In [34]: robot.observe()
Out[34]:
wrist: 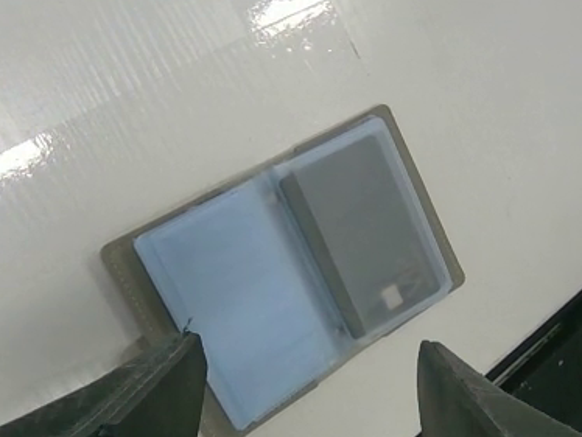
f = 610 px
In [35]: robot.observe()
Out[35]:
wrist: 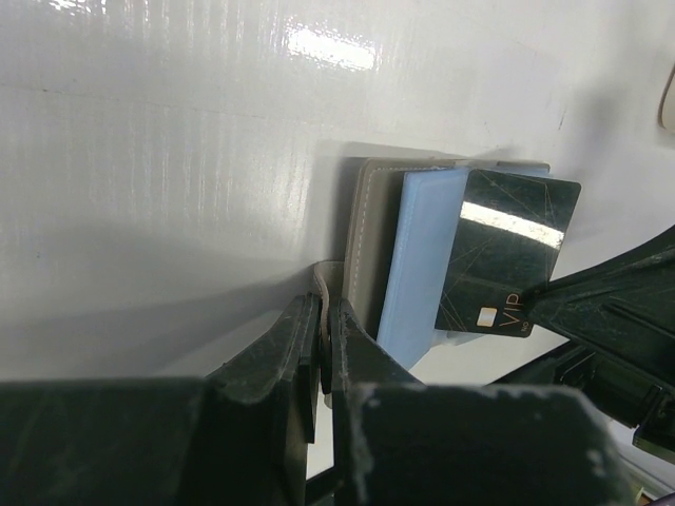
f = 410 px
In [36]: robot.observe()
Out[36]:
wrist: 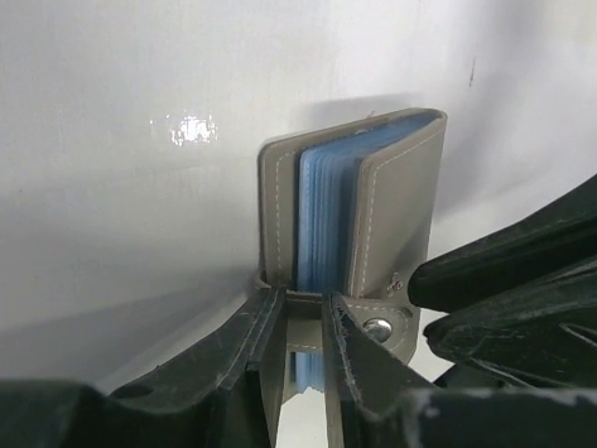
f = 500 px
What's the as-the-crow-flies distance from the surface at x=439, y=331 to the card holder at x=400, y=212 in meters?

0.044 m

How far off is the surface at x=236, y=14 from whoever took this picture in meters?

0.123 m

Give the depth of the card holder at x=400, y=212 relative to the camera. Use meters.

0.163 m

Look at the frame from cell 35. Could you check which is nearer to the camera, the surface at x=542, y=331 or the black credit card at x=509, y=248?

the black credit card at x=509, y=248

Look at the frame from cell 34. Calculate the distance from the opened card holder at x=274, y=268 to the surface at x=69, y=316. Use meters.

0.087 m

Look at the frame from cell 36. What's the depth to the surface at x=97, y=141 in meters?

0.109 m

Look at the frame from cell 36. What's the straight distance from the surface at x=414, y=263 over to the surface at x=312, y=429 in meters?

0.094 m

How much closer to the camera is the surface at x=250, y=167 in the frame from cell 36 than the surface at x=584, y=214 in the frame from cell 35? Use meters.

0.168 m

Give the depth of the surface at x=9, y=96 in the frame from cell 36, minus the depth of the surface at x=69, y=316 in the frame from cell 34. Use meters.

-0.151 m

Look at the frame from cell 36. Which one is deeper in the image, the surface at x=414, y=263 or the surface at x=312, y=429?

the surface at x=312, y=429

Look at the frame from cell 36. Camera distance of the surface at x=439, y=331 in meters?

0.135 m

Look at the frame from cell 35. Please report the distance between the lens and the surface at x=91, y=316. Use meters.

0.110 m

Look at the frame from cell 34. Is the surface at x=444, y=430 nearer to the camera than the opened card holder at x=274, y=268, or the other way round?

the surface at x=444, y=430

